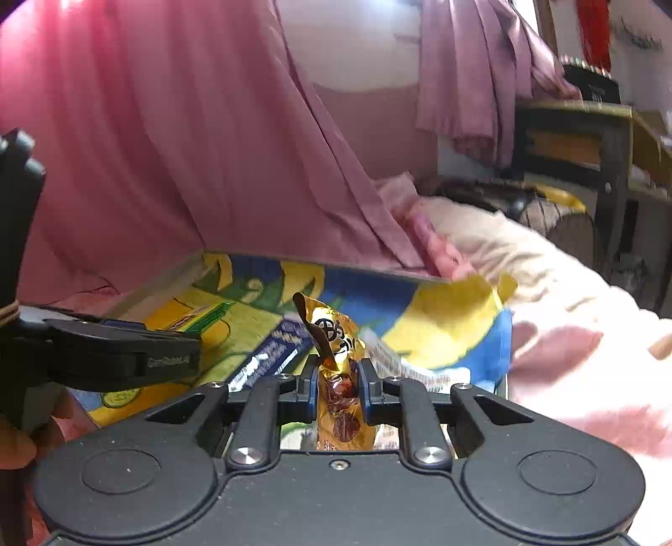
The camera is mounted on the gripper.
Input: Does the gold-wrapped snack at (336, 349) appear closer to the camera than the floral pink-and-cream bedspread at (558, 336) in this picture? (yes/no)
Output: yes
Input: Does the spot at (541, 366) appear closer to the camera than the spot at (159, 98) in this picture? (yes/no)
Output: yes
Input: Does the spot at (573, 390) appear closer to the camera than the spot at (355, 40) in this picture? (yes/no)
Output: yes
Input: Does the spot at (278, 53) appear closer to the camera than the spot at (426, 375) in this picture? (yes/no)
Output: no
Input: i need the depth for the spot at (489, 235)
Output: 12.9 in
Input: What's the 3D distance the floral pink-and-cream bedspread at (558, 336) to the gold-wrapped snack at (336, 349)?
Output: 7.2 in
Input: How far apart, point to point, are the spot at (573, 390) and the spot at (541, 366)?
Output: 1.3 in
